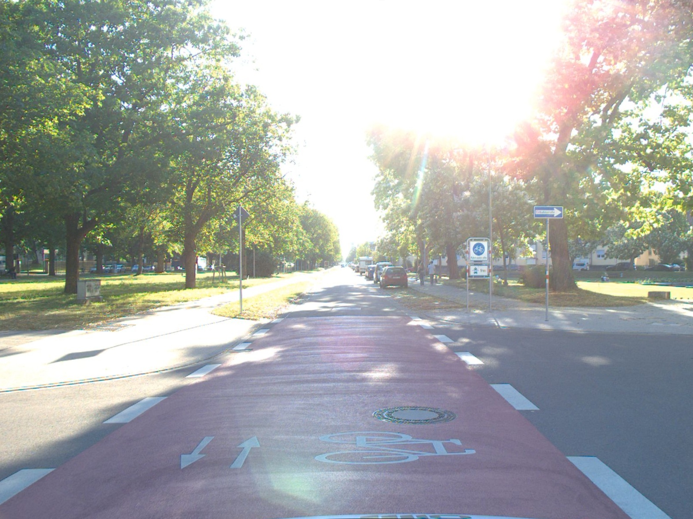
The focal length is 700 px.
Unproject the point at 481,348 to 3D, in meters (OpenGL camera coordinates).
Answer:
(2.35, -1.48, -12.11)

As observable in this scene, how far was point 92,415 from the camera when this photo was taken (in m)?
7.32

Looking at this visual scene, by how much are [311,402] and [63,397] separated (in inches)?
127

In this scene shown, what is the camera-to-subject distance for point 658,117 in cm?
2583

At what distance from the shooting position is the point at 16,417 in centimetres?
741

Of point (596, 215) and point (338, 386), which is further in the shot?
point (596, 215)

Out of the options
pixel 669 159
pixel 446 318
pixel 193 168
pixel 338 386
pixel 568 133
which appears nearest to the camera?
pixel 338 386

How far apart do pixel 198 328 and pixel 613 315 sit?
1116 cm

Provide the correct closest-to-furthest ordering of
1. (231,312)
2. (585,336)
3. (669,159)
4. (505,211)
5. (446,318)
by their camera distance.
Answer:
(585,336) → (446,318) → (231,312) → (669,159) → (505,211)

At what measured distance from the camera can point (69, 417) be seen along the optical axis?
731 cm

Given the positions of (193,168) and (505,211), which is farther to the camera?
(505,211)

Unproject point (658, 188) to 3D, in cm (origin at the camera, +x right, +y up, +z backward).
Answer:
(1385, 300, -3043)

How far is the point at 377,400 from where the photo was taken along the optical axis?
7.72 meters

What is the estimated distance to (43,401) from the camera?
27.5ft

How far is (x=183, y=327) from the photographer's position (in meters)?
17.2

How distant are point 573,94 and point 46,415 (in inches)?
771

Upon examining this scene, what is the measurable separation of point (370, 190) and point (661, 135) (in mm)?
51831

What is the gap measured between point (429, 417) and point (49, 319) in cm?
1333

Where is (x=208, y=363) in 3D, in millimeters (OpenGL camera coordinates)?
(-2264, -1633, -11629)

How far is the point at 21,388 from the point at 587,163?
21199 millimetres

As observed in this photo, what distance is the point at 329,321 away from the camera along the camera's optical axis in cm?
1918

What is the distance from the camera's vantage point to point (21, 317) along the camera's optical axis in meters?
17.3

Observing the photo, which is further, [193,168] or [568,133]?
[193,168]
